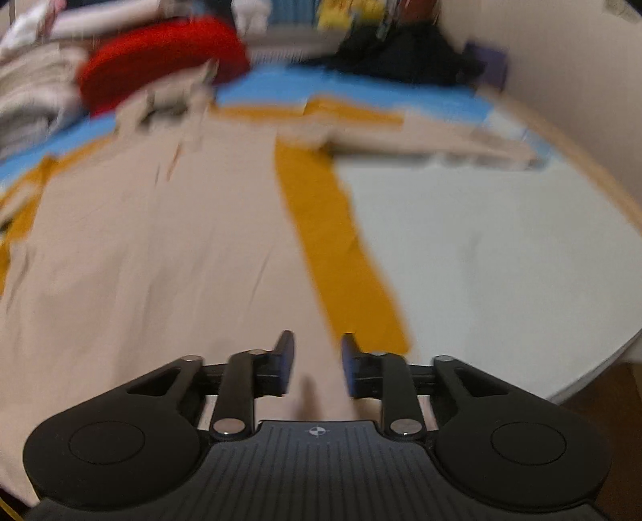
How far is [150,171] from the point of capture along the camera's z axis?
405 mm

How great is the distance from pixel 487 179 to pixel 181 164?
19.14 inches

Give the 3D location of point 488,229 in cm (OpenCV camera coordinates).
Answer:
(21.3, -5.2, 33.4)

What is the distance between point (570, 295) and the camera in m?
0.26

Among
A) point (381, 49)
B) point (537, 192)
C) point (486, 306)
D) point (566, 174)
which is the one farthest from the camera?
point (381, 49)

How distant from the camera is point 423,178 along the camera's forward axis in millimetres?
407

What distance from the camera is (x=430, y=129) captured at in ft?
1.72

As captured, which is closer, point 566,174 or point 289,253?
point 289,253

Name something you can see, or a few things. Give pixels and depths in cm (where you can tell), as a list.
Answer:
- wall [562, 80]
- yellow strip [337, 248]: 28.6 cm
- blue mat [361, 92]: 70.5 cm
- sleeve [433, 140]: 48.4 cm

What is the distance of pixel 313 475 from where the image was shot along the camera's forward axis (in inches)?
1.73

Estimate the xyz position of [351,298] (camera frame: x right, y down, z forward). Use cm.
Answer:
(2.7, 2.3, 25.0)

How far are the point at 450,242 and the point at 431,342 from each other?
13.4cm

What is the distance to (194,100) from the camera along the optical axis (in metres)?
0.53

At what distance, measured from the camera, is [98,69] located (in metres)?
0.56

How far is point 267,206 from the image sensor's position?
348 millimetres

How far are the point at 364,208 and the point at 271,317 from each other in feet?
0.60

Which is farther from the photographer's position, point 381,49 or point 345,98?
point 381,49

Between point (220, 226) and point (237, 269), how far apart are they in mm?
72
